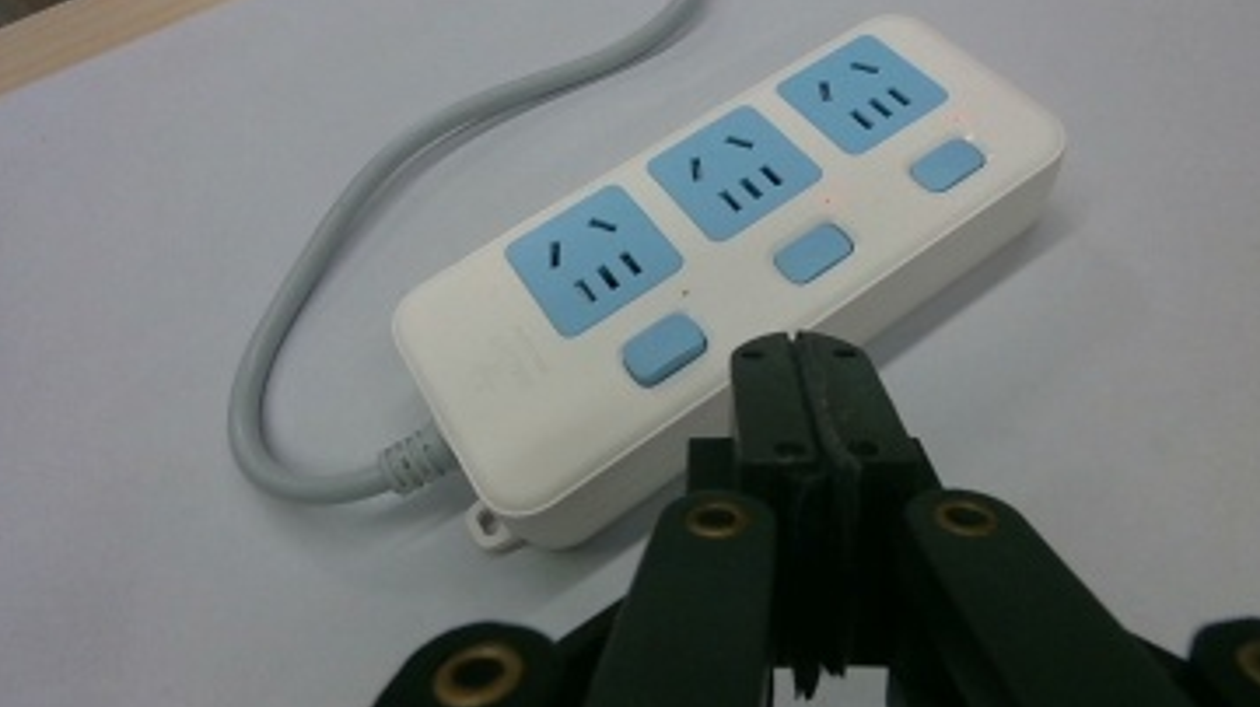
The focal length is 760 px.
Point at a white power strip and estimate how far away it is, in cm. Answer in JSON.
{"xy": [796, 218], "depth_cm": 18.3}
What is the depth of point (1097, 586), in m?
0.166
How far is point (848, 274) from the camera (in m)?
0.175
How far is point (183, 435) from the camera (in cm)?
20.6
